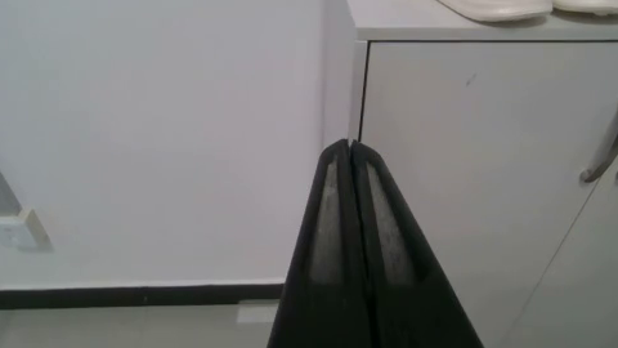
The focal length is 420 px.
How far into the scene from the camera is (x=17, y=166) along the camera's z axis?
60.6 centimetres

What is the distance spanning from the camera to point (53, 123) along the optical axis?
563 mm

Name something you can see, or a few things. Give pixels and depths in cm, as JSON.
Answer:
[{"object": "white cabinet", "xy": [470, 193], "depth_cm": 35.0}]

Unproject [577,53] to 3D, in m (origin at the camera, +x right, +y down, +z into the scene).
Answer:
(0.179, -0.081, 0.274)

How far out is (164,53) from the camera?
514 mm

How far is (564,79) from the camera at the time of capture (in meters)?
0.286

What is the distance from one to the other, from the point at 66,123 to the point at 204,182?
0.201m

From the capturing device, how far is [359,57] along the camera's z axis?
0.856 feet

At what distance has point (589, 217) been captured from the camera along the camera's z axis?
15.04 inches

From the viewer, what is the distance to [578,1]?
0.260 metres

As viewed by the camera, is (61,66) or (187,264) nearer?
(61,66)

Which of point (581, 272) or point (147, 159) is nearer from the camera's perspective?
point (581, 272)

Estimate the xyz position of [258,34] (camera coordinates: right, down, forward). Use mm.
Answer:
(-62, -168, 503)

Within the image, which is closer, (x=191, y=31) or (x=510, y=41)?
(x=510, y=41)

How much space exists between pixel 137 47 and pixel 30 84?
0.151 metres

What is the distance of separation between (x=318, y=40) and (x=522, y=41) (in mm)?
279

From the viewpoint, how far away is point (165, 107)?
0.559 m

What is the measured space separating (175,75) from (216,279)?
16.33 inches
